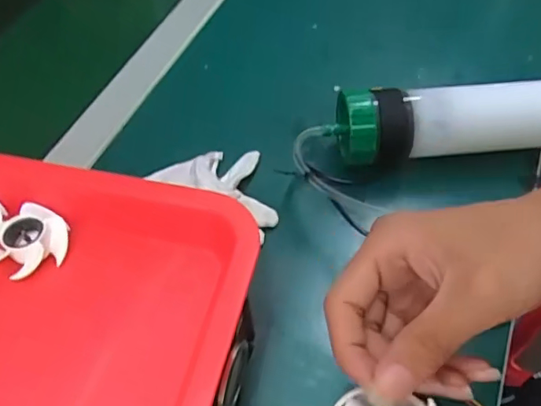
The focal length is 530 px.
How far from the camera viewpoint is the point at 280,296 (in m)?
0.38

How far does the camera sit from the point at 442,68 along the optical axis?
0.83 m

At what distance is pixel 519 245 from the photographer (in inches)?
8.59

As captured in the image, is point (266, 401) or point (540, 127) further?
point (540, 127)

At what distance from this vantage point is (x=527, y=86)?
0.42 m

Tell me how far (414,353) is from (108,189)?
0.658 feet

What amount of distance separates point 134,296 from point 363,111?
0.686ft

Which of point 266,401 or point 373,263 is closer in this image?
point 373,263

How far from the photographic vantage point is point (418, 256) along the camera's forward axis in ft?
0.73

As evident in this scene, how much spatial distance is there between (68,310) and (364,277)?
0.592 ft

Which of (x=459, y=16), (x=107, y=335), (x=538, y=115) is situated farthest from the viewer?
(x=459, y=16)

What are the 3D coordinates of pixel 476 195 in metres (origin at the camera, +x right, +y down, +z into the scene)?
(0.174, -0.006, 0.443)

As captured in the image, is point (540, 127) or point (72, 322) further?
point (540, 127)

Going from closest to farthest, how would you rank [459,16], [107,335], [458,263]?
[458,263], [107,335], [459,16]

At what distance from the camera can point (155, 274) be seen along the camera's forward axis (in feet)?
1.03

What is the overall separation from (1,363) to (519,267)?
27.2 centimetres

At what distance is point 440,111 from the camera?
41.4 cm

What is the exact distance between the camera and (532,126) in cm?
42.5

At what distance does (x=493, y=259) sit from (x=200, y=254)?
164 mm

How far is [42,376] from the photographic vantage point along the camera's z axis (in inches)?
11.62

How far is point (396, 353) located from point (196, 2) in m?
0.86

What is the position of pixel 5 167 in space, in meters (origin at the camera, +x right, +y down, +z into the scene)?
(-0.163, -0.022, 0.339)

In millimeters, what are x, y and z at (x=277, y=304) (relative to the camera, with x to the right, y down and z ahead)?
(5, 71, 373)
